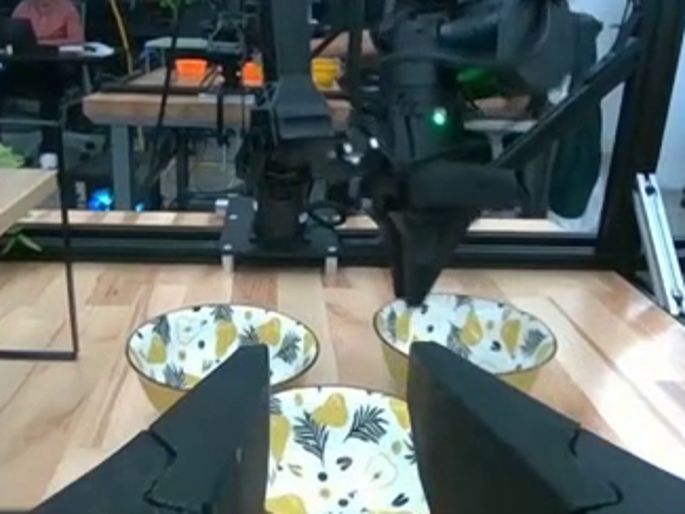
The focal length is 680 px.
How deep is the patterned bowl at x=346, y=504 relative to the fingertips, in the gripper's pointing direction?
20.3 cm

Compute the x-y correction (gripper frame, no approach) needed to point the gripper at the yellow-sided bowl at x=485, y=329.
right: 14.1 cm, then down: 16.9 cm

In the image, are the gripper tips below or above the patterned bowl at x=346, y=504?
above

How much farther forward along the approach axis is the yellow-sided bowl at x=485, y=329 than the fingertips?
36.6 cm

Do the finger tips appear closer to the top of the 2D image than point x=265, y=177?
no

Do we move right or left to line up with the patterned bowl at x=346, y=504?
right

